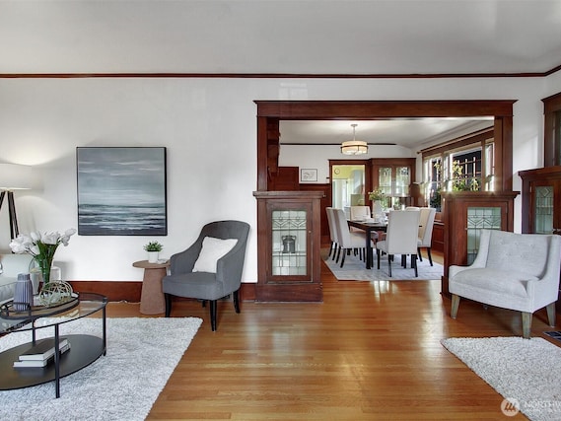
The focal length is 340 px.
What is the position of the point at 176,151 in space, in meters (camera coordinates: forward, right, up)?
(3.88, -1.19, 0.68)

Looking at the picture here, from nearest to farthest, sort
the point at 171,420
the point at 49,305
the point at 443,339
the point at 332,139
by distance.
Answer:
the point at 171,420
the point at 49,305
the point at 443,339
the point at 332,139

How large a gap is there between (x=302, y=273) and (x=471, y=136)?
4.82 m

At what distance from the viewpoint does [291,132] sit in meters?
7.20

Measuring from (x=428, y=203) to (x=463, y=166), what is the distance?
1212mm

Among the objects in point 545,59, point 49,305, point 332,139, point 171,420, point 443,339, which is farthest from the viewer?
point 332,139

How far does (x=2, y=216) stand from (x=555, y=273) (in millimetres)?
5621

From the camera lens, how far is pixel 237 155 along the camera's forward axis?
389 centimetres

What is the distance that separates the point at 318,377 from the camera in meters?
2.23

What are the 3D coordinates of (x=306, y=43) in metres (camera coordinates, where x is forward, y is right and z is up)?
(3.08, 0.23, 1.51)

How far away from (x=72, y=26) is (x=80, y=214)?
1.99 meters

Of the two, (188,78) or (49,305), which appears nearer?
(49,305)

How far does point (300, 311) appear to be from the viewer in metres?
3.54

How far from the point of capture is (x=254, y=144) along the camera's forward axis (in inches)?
153

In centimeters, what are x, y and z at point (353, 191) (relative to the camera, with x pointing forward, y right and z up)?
(930, 199, 51)

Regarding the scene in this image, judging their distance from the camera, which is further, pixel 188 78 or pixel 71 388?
pixel 188 78

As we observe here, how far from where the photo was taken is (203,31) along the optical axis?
2855mm

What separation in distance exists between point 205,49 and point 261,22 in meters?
0.75

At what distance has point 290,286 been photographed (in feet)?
12.6

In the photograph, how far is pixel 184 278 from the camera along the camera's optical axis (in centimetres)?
318

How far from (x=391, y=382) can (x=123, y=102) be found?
381 centimetres

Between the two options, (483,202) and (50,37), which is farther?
(483,202)

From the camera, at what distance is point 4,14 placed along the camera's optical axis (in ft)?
8.52
